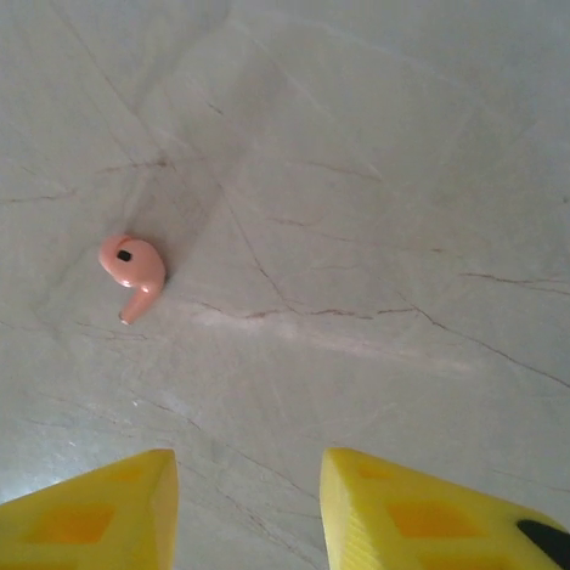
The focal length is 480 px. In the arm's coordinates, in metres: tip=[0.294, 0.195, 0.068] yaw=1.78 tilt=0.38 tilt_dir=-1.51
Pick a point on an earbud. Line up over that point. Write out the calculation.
Earbud: pixel (130, 260)
Where the gripper would land: (318, 336)
Offset right in the image ~ -0.058 m
Offset up in the image ~ 0.020 m
Image right, in the arm's axes = (cos(yaw), sin(yaw)) = (cos(1.78), sin(1.78)) = (-0.208, 0.978)
Image up, in the arm's axes = (-sin(yaw), cos(yaw)) = (-0.978, -0.208)
Move = offset right * image right + offset up * image up = -0.058 * (-0.208, 0.978) + 0.020 * (-0.978, -0.208) = (-0.007, -0.061) m
Goal = tip + move = (0.294, 0.195) + (-0.007, -0.061) = (0.287, 0.134) m
Distance to move = sqrt((-0.007)**2 + (-0.061)**2) = 0.061 m
Lined up already (within 0.02 m)? 0.061 >= 0.02, so no
